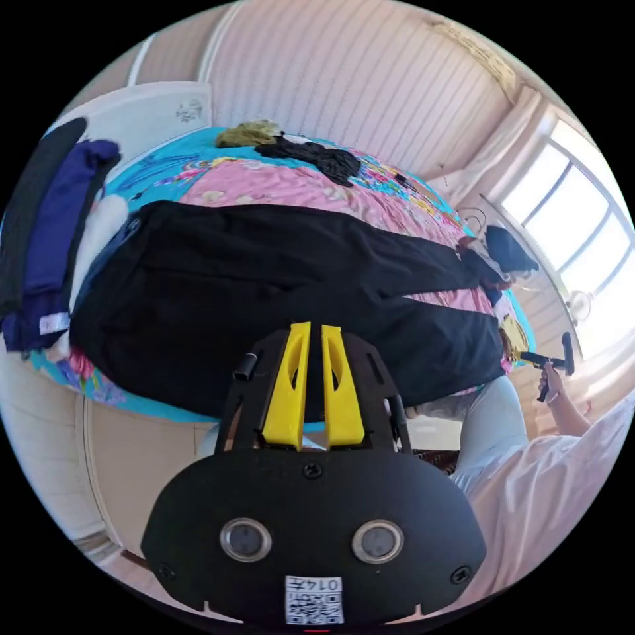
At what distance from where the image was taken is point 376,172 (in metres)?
1.003

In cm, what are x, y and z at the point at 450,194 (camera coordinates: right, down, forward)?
(151.1, -150.7, 150.5)

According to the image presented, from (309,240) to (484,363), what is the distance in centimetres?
62.1

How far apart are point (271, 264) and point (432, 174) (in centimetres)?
241.1

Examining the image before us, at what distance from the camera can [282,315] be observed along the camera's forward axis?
0.936 ft

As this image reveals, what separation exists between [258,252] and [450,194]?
243.5 centimetres

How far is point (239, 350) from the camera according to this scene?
257 mm

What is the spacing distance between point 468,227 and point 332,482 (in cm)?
182.7

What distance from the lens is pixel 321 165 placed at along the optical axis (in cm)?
72.4

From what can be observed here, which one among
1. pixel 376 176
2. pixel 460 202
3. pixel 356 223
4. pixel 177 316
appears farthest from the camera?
pixel 460 202

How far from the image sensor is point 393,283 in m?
0.426

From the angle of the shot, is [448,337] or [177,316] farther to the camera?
[448,337]

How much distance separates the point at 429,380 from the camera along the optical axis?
361 mm

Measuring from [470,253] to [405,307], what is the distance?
0.643 meters

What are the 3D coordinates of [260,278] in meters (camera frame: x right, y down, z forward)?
(-0.097, -0.077, 0.292)

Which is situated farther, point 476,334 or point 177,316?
point 476,334

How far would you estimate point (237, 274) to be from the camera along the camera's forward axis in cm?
28.0

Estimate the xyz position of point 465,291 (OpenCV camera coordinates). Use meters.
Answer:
(0.535, -0.123, 0.552)

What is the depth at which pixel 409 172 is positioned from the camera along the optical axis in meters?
1.529

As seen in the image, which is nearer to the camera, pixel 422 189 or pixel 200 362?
pixel 200 362

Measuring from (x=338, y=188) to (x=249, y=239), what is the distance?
53.1 cm

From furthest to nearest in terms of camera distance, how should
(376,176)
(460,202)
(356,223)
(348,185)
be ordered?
1. (460,202)
2. (376,176)
3. (348,185)
4. (356,223)

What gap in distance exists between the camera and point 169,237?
0.257 m
